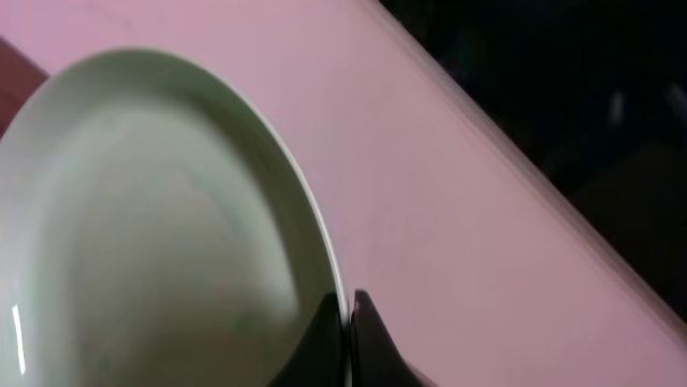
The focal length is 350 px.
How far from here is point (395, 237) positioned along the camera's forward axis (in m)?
0.525

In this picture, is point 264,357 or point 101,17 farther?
point 101,17

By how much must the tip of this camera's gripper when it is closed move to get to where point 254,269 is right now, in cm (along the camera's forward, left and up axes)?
(2.3, 2.9, 0.9)

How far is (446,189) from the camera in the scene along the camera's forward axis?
1.591 ft

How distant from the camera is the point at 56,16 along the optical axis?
1.511 feet

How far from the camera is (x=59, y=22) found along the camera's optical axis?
46.2 cm

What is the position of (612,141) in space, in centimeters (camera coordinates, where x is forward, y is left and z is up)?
(47.2, -37.2, 6.9)

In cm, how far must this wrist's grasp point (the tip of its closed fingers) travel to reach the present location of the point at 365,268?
47.2

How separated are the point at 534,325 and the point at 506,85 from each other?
0.389 m

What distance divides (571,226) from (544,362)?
0.891 ft

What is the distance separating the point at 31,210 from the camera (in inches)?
5.50

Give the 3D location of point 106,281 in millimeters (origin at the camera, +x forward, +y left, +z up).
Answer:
(134, 91, -35)

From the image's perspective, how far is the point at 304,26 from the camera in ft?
1.385

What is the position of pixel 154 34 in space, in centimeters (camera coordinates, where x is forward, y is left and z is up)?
(45.0, 24.3, 20.4)

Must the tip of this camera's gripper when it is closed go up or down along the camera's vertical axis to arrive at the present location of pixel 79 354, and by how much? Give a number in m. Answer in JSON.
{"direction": "down", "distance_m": 0.030}

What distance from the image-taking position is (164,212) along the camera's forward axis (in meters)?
0.126

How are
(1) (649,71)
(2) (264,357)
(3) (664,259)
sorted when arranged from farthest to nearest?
(3) (664,259) → (1) (649,71) → (2) (264,357)

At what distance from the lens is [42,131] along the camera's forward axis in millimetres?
131

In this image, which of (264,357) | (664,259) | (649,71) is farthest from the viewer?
(664,259)

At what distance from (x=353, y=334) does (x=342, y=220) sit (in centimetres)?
45.3

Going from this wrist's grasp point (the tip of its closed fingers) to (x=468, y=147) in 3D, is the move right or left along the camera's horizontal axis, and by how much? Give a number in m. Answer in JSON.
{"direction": "right", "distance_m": 0.169}

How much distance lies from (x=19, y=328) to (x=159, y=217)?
79 millimetres

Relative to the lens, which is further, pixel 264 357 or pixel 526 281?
pixel 526 281

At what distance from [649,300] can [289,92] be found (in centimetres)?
62.3

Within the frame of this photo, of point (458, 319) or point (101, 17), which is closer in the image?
point (101, 17)

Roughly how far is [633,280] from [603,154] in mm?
205

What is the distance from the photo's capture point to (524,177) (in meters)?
0.470
